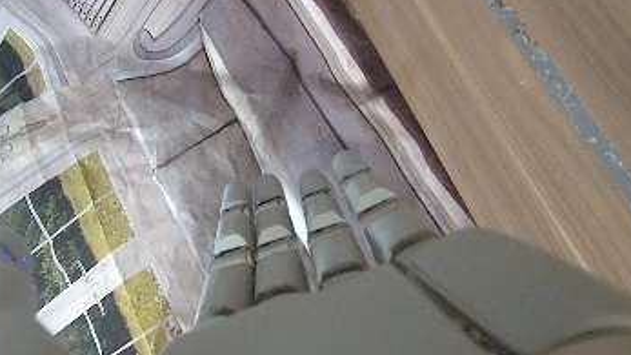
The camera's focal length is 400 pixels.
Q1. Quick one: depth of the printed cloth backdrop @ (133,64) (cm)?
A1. 68.4 centimeters

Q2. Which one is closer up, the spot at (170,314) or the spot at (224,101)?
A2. the spot at (170,314)

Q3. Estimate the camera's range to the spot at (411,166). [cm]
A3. 60.6 centimeters

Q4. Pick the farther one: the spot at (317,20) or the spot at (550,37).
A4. the spot at (317,20)

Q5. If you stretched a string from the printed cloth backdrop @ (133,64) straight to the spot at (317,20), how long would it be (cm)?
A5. 32.6 centimeters

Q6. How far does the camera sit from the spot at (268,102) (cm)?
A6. 64.2 centimeters

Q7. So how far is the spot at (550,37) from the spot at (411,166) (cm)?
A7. 31.6 centimeters

